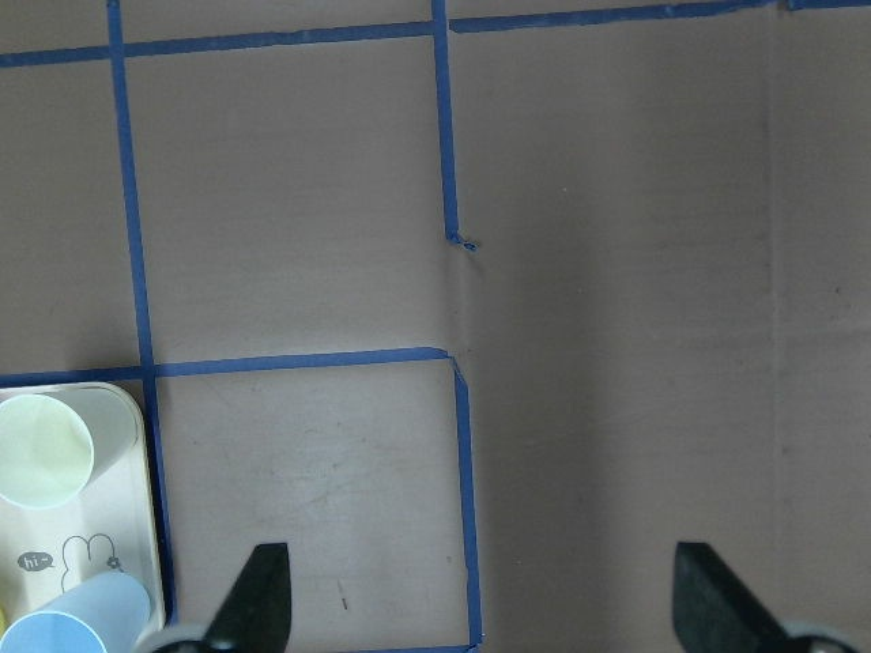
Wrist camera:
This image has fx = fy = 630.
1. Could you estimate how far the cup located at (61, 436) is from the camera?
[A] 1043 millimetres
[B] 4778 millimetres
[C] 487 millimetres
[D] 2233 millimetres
[C]
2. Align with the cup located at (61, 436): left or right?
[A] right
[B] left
[B]
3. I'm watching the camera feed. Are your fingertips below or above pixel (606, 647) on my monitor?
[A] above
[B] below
[A]
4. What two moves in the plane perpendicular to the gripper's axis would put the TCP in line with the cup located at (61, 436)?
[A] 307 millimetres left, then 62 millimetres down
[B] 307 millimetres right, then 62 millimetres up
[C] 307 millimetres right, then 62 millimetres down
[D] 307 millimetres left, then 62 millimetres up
[A]
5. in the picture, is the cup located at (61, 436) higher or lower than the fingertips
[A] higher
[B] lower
[A]
